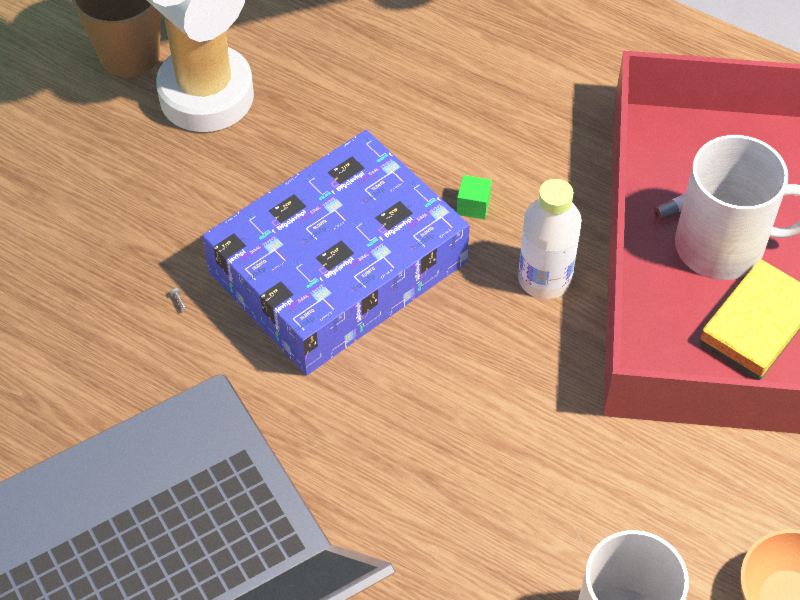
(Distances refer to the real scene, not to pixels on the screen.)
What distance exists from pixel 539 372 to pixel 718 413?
0.547ft

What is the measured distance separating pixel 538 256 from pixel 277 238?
0.243 metres

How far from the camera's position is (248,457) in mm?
1359

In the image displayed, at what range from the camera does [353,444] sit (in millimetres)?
1381

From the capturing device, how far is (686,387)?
52.77 inches

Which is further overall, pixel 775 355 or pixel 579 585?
pixel 775 355

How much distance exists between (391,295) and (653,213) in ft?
0.940

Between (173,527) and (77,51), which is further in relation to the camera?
(77,51)

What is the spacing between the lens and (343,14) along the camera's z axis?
167.5 centimetres

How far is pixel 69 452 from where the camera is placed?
53.68 inches

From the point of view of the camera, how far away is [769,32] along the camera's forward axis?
112.21 inches

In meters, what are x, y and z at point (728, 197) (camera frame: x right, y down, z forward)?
(0.321, -0.100, 1.502)

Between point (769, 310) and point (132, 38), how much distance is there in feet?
2.261

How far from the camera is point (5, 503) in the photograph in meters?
1.336

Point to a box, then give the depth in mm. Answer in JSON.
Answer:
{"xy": [336, 250], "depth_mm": 1423}

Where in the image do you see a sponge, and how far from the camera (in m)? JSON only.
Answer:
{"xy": [756, 320], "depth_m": 1.421}

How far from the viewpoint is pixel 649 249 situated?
149.6 cm

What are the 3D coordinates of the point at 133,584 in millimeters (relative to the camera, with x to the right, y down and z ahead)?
(-224, 239, 1293)

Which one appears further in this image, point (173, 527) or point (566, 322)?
point (566, 322)
